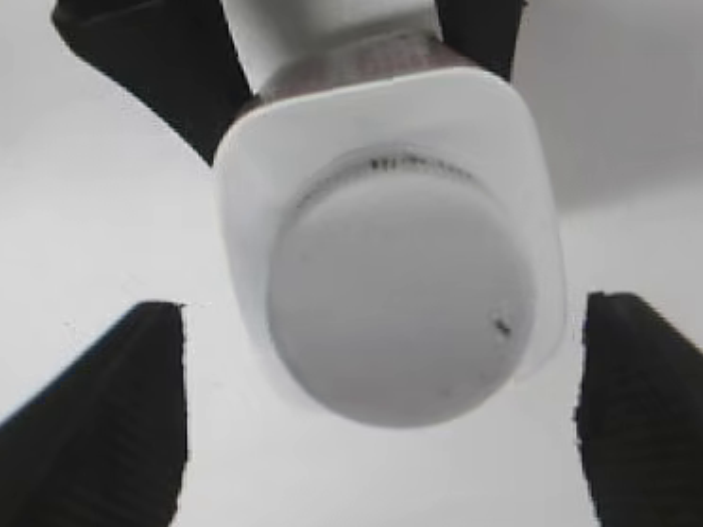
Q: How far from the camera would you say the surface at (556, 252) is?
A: 0.156 m.
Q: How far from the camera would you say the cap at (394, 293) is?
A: 0.130 m.
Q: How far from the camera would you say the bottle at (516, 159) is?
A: 0.151 m.
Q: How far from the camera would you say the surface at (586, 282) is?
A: 0.257 m.
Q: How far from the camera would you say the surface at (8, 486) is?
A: 0.081 m.
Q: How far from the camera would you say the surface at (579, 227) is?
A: 0.252 m.
